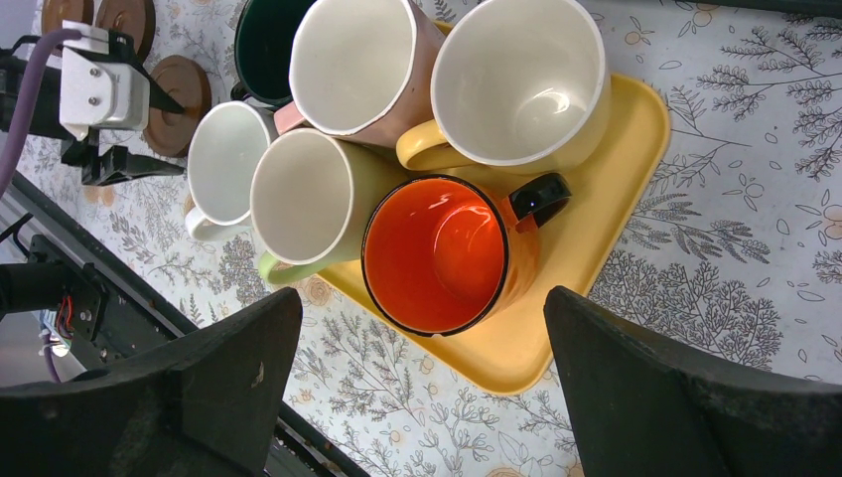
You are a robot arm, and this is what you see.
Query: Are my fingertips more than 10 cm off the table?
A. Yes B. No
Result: A.
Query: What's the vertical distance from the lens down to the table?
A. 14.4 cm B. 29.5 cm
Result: B.
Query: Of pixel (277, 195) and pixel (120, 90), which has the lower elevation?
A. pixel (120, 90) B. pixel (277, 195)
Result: B.
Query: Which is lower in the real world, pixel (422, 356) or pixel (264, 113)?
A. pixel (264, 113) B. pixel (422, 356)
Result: B.
